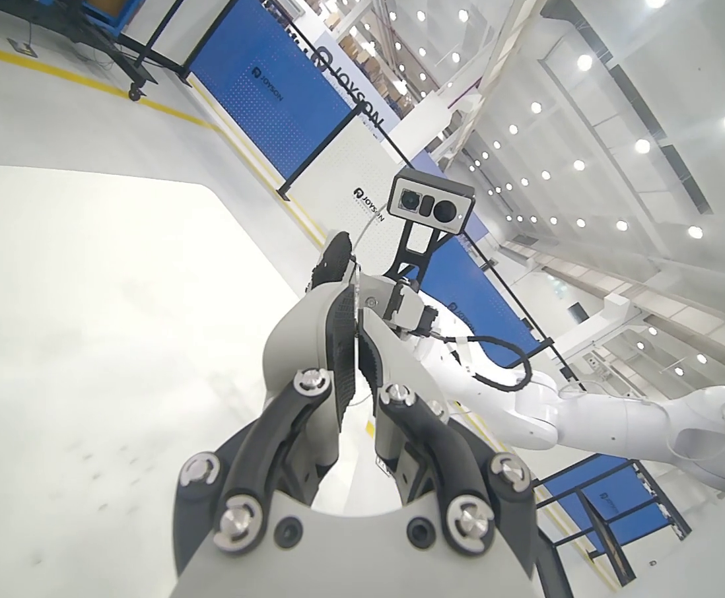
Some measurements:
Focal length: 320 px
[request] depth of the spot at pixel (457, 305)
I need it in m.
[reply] 3.319
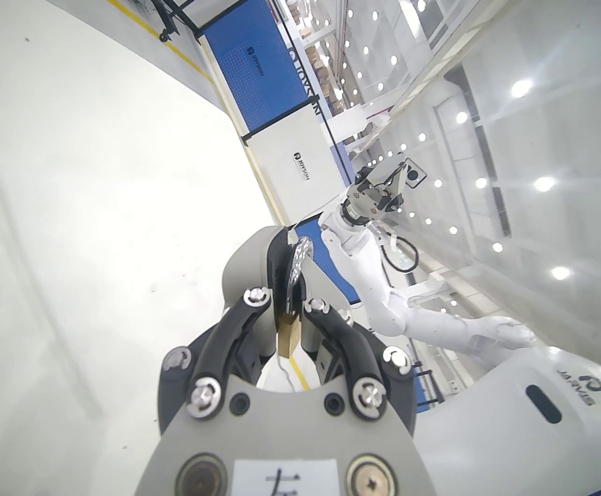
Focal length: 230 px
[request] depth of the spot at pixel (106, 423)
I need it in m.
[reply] 0.155
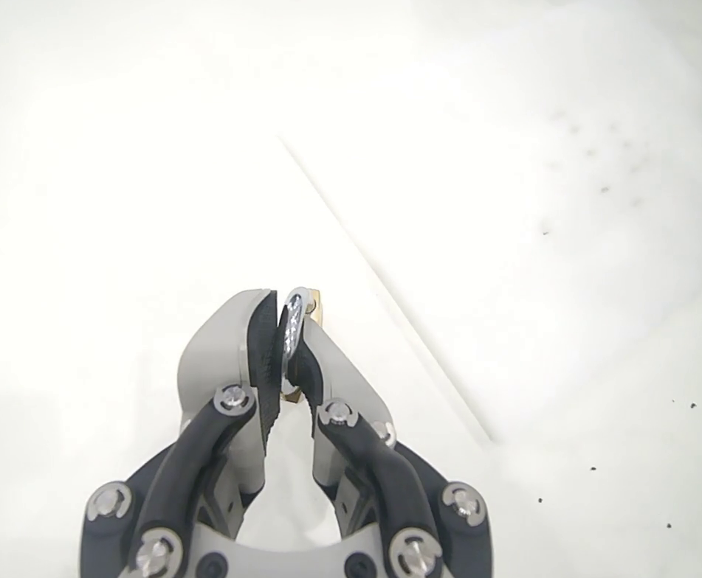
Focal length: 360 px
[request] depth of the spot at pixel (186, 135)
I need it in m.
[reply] 0.189
